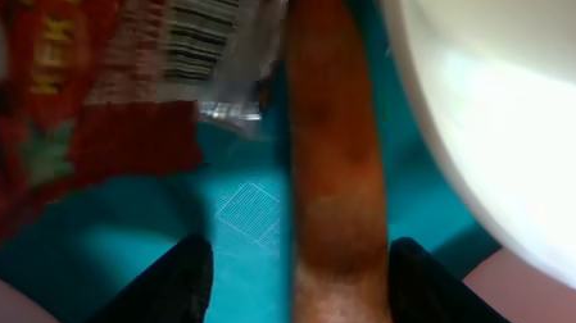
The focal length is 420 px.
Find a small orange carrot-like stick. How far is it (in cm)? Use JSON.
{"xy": [332, 133], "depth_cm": 7.3}
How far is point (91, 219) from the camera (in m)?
0.094
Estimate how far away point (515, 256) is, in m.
0.101
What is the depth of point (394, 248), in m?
0.089
